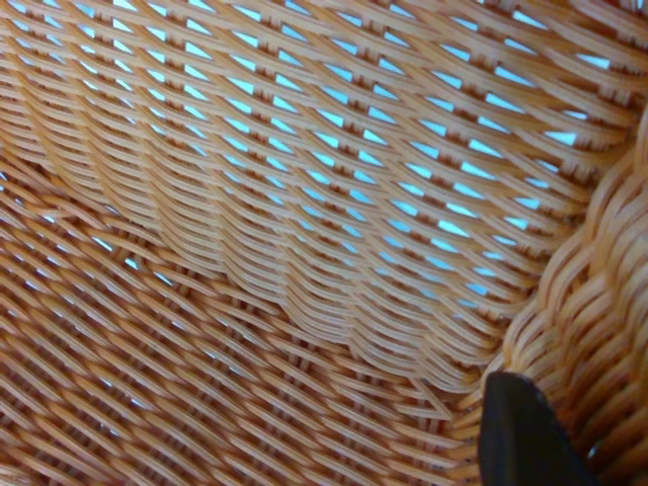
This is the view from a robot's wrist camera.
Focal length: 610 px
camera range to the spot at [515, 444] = 10 centimeters
